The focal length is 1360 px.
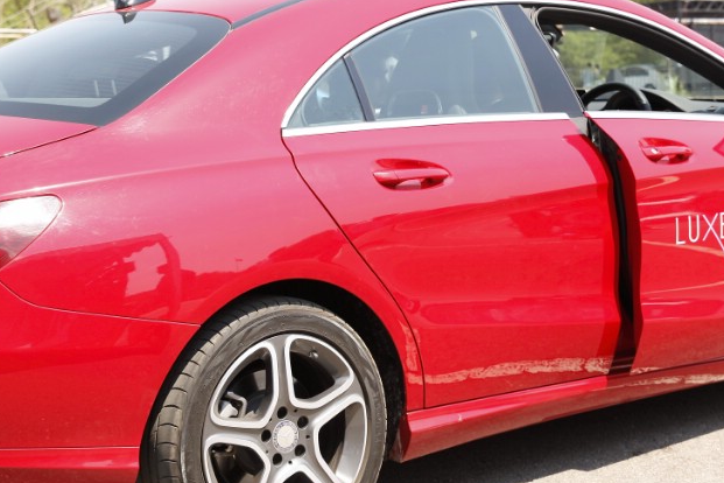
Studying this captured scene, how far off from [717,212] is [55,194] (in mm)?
2346

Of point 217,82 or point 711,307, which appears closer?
point 217,82

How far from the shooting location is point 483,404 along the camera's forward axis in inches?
159

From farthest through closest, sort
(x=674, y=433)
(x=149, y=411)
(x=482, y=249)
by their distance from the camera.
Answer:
1. (x=674, y=433)
2. (x=482, y=249)
3. (x=149, y=411)

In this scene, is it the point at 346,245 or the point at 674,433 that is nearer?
the point at 346,245

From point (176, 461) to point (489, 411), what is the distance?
3.50ft

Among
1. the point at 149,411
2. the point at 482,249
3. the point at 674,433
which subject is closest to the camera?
the point at 149,411

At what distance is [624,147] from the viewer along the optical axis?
4322 millimetres

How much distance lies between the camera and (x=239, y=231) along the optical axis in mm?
3419

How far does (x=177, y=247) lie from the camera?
3315 mm

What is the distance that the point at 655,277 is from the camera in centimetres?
438

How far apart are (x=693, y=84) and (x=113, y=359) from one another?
2631mm

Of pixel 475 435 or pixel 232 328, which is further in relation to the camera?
pixel 475 435

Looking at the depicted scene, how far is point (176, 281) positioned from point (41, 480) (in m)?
0.56

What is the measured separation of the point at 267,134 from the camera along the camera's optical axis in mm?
3605

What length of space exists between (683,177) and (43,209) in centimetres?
221

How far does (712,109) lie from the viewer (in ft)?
16.0

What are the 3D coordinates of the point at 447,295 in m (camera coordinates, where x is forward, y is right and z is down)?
(3.88, 0.24, 0.15)

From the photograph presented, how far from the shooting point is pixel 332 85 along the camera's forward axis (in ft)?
12.5

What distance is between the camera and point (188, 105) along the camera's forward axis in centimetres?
353

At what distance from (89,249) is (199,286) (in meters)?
0.30

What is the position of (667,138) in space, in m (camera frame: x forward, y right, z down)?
(4.48, 1.02, -0.34)

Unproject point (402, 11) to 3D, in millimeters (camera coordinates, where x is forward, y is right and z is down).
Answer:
(4084, 123, -695)
